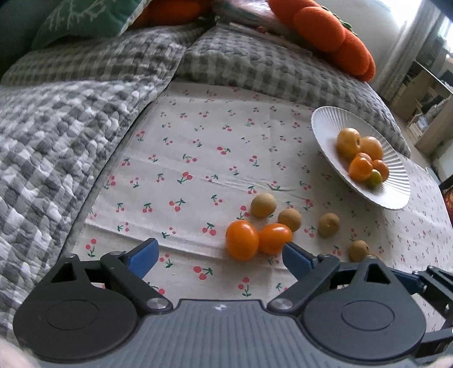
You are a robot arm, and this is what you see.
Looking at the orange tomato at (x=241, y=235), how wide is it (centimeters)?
I'd estimate 3.0 centimeters.
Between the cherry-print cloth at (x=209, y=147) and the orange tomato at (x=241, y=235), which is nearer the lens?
The orange tomato is closer to the camera.
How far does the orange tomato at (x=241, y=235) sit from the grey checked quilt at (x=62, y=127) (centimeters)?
They're about 22.6 centimeters apart.
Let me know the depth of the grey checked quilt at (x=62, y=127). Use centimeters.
Depth: 17.9 centimeters.
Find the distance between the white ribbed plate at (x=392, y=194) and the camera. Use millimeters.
Maybe 250 millimeters.
